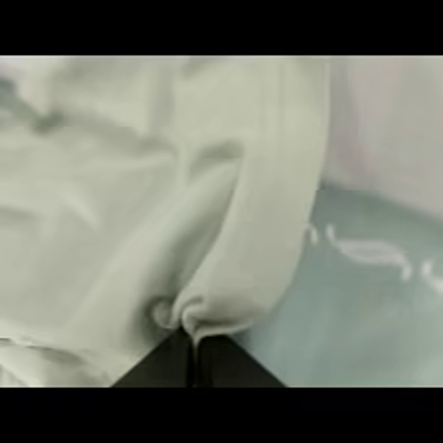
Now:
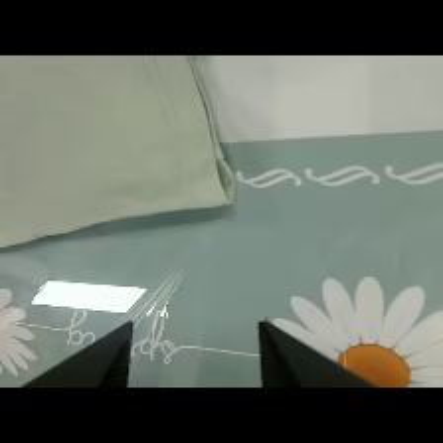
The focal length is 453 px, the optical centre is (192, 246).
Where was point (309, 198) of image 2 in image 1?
out of view
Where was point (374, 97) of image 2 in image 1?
out of view
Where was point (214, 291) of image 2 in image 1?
out of view
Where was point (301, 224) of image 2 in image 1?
out of view
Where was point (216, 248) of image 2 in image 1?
out of view
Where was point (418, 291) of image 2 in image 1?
out of view
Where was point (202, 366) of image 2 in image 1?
out of view
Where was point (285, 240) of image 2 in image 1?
out of view
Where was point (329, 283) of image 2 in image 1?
out of view
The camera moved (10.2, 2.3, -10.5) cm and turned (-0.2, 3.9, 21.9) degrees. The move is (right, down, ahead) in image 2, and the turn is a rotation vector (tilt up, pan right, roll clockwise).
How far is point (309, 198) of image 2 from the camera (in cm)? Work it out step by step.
Same point in image 1: out of view, so can't triangulate
Estimated depth ≈ 22.6 cm
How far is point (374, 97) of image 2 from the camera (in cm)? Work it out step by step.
Same point in image 1: out of view, so can't triangulate
Estimated depth ≈ 19.5 cm
